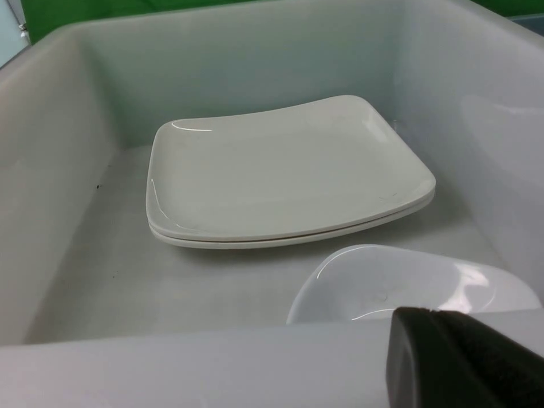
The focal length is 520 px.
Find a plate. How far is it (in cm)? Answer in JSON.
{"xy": [307, 169], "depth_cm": 48.8}
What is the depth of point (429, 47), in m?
0.48
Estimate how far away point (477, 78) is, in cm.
38.9
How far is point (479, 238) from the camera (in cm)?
39.0
